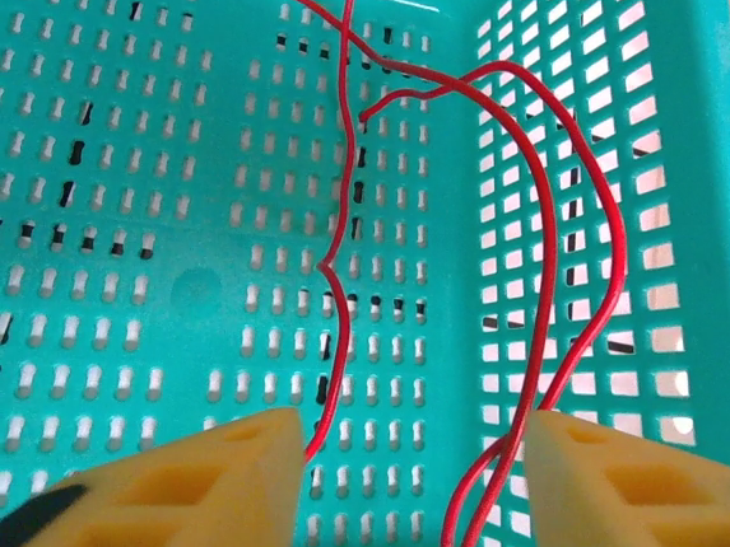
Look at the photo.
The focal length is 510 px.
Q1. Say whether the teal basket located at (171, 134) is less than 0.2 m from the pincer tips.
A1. Yes.

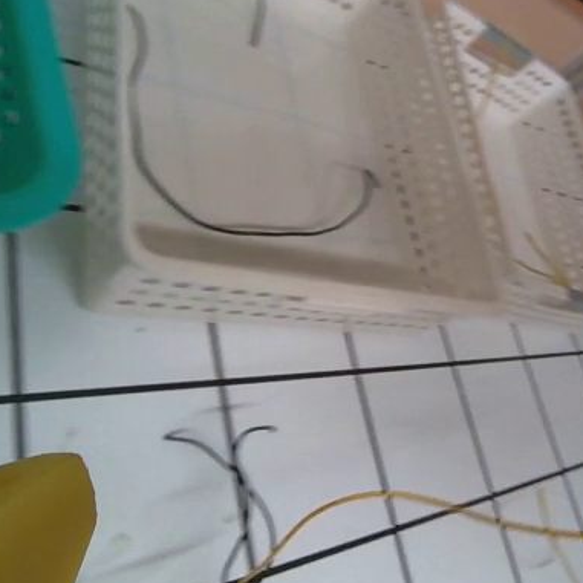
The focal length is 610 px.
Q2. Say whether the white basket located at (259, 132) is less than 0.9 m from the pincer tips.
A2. Yes.

